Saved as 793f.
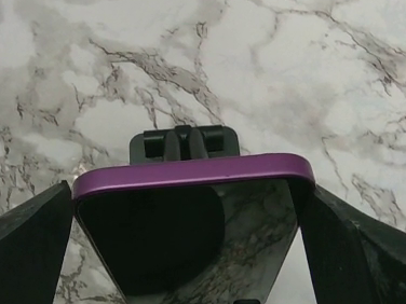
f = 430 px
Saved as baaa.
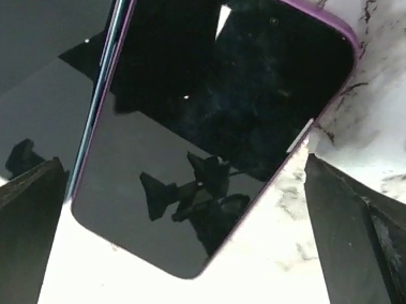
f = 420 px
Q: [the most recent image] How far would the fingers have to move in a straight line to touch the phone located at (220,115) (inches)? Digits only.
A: 0.9
